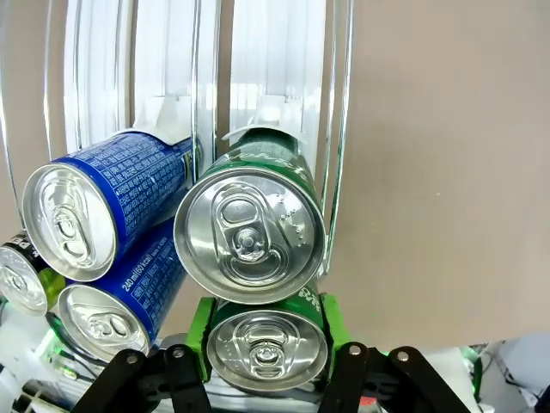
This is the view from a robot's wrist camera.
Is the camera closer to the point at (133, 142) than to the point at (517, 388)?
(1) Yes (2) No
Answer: 1
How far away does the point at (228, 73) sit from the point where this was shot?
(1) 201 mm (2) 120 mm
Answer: 1
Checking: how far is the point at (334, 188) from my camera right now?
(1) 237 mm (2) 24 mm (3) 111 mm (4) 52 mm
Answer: 1
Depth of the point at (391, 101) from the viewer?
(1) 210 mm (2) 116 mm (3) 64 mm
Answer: 1
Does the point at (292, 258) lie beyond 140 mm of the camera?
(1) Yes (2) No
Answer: 2
